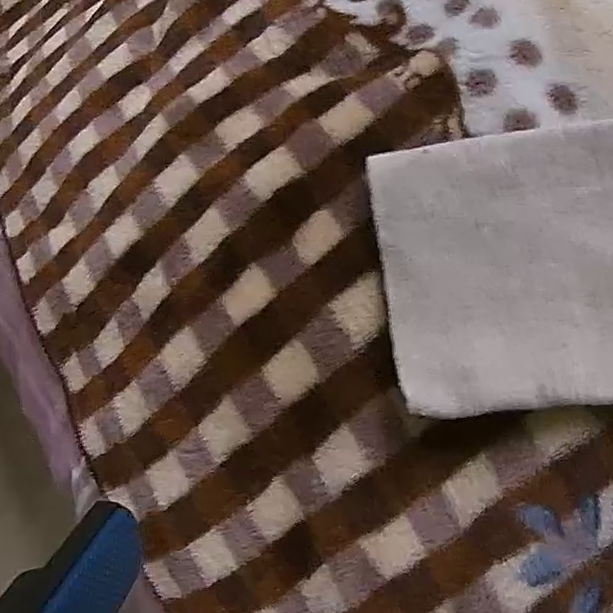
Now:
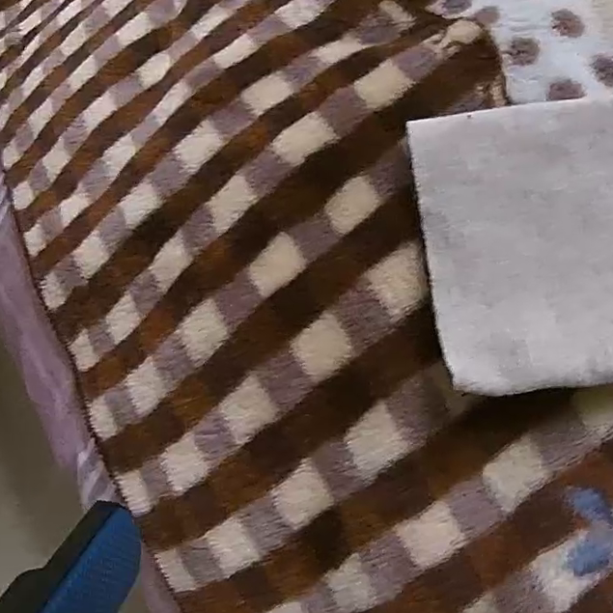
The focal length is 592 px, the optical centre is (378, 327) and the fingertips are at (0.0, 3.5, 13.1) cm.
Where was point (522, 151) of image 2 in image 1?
[475, 183]
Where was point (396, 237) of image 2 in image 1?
[357, 269]
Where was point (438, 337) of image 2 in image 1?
[395, 364]
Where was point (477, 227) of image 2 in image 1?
[432, 259]
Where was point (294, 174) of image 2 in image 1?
[263, 208]
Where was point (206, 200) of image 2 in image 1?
[183, 232]
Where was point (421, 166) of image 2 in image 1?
[379, 201]
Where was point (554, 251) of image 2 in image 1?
[505, 280]
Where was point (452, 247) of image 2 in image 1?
[409, 279]
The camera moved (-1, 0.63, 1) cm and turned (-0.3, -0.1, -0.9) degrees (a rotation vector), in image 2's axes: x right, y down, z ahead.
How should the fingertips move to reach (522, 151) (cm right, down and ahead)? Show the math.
Match in image 1: (475, 183)
Lens distortion: too large to triangulate
Depth ~ 14.2 cm
Right of the camera ~ 3.7 cm
Down from the camera ~ -4.5 cm
Offset = (right, down, depth) - fingertips = (3.7, -4.5, 14.2) - (0.0, 3.5, 13.1) = (3.7, -8.0, 1.1) cm
Would closing now pinch that exact spot? no
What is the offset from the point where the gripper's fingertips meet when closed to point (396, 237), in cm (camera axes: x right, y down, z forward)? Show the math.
Match in image 1: (357, 269)
Lens distortion: small
Without the rotation = (357, 269) rotated by (0.3, 0.1, 0.9) degrees = (359, 266)
Parallax in x = 359 - 396 = -37 px
Pixels from centre = 359 - 378 = -19 px
Depth = (focal length * move right - pixels from centre * move ahead) / parallax = (592 * (-1) - (-19) * 1) / (-37) = (-592 - (-19)) / (-37) = -573 / (-37) = 15.5 cm
Right of the camera = (x - centre x) * depth / focal length = (396 - 378) * 15.5 / 592 = 0.5 cm
Down from the camera = (y - centre y) * depth / focal length = (237 - 327) * 15.5 / 592 = -2.4 cm
Offset = (right, down, depth) - fingertips = (0.5, -2.4, 15.5) - (0.0, 3.5, 13.1) = (0.5, -5.9, 2.4) cm
Would closing now pinch that exact spot? no
